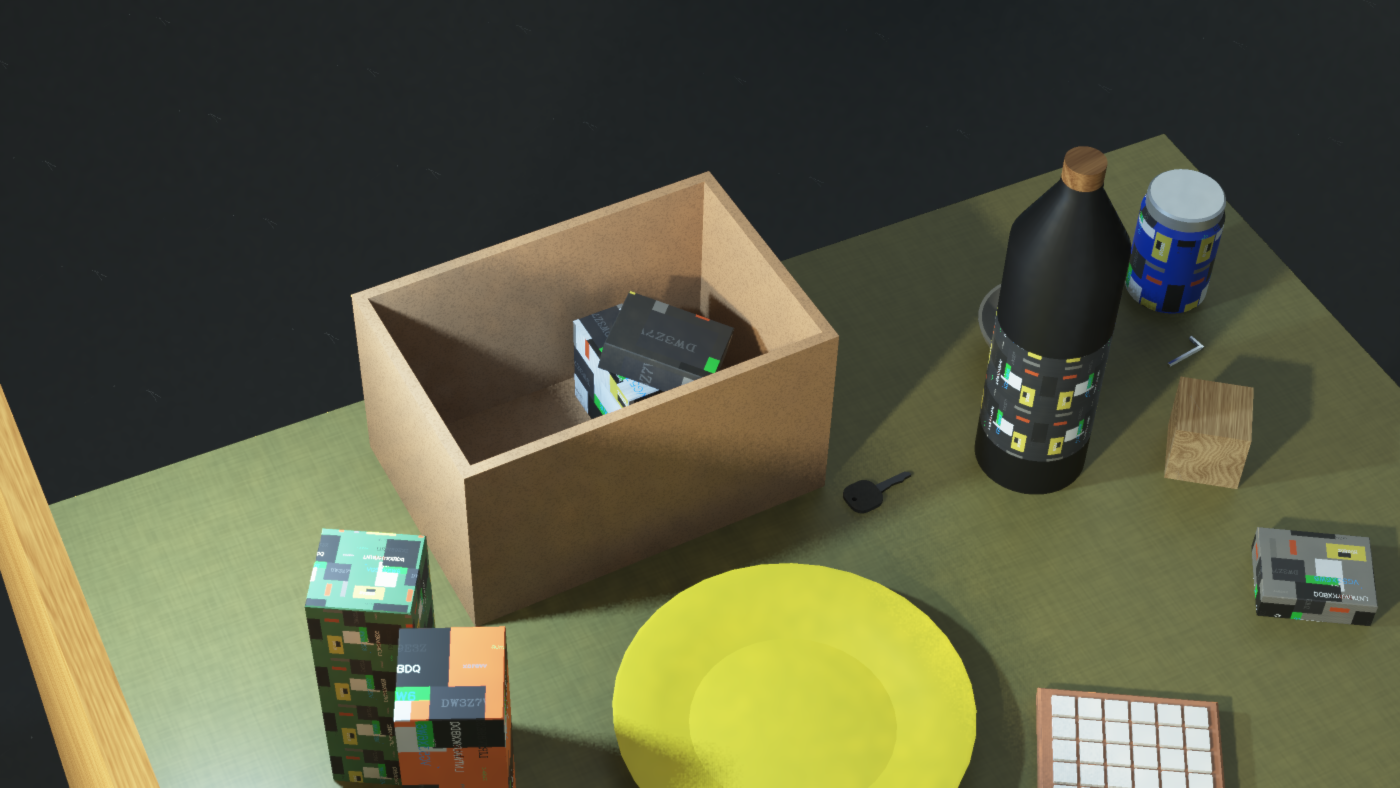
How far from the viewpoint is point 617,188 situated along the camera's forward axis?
3065mm

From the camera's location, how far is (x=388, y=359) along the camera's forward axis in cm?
169.9

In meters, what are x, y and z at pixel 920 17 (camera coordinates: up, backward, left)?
(0.532, -3.318, -0.311)

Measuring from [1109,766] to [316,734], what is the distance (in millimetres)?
562

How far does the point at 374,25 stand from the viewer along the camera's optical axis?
10.756ft

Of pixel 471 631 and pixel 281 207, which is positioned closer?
pixel 471 631

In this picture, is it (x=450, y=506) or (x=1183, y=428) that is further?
(x=1183, y=428)

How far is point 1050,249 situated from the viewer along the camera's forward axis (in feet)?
5.470

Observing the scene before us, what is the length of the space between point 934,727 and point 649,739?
0.668ft

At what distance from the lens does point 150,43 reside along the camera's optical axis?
3.241 meters

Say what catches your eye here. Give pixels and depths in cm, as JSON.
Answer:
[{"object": "cube", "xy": [1209, 432], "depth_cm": 181.4}, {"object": "jar", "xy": [1176, 241], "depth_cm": 191.2}]

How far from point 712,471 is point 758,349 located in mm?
134

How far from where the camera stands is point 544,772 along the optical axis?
5.443 feet

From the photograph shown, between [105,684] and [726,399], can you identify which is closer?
[105,684]

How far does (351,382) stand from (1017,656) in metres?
1.285

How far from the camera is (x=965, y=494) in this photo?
184.1 cm

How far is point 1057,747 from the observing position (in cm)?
166.3

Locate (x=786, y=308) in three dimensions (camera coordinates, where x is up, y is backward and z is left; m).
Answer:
(0.064, -1.766, -0.065)
